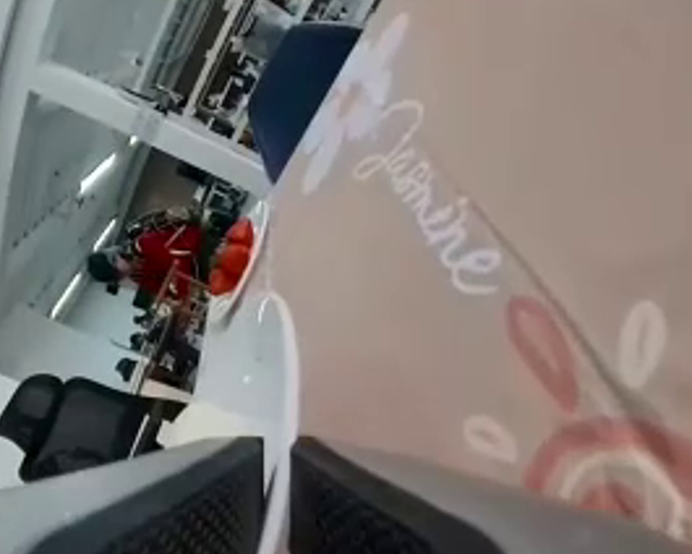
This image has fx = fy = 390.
If you measured from the camera, would point [575, 228] or point [24, 77] be closer?
Answer: Point [575, 228].
When you look at this picture and think about how far things are from the camera, which would you say is nearer, point [332, 165] or point [16, 246]?
Answer: Point [332, 165].
Work out which of point [515, 304] and point [197, 45] is closer to the camera.
Answer: Point [515, 304].
How far off is point [515, 304] from point [332, 165]?
Answer: 8 in.
Estimate how far point [575, 228] lies from point [197, 45] in the physical scene.
Answer: 141 in.
For this image, determine the depth of point [479, 124].
Answer: 6 in.
